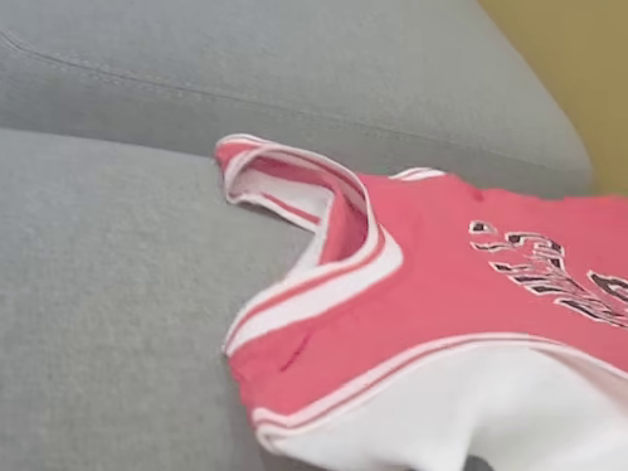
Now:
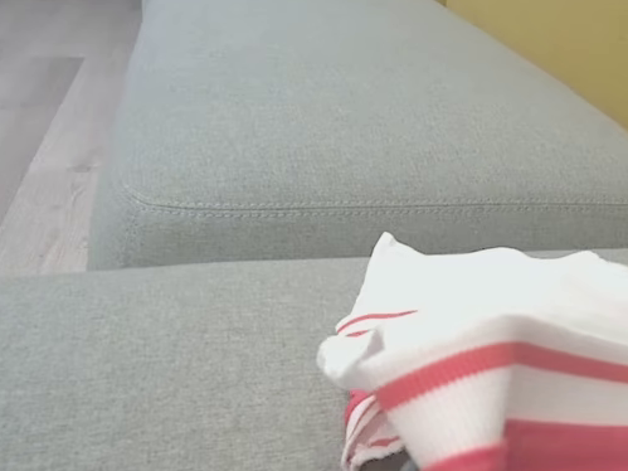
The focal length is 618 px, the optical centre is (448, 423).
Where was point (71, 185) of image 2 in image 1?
out of view
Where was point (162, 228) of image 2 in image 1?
[37, 81]
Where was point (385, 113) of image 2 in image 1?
[308, 5]
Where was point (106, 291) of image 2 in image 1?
out of view
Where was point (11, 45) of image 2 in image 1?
out of view
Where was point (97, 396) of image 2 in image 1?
out of view
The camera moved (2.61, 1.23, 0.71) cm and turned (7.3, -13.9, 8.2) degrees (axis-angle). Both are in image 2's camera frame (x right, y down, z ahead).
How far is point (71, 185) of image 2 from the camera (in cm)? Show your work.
Match in image 1: out of view, so can't triangulate
Depth by eye ≈ 117.5 cm
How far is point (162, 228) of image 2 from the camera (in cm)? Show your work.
Match in image 1: (37, 81)
Lens distortion: too large to triangulate
Depth by eye ≈ 45.2 cm
